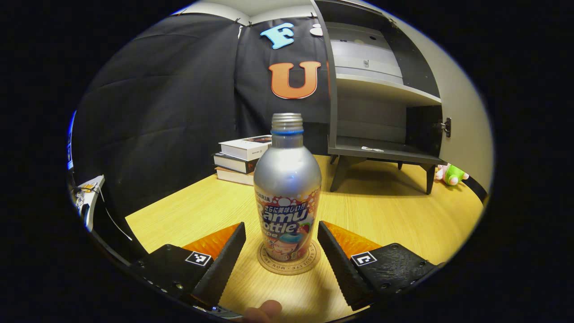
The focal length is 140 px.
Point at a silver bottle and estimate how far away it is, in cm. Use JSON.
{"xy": [287, 179], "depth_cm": 11.0}
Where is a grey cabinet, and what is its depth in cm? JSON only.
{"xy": [381, 150], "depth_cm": 31.5}
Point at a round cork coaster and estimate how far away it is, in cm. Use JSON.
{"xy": [289, 265], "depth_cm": 15.0}
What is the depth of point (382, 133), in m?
0.495
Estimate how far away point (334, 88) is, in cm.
27.1
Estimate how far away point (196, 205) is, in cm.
29.0
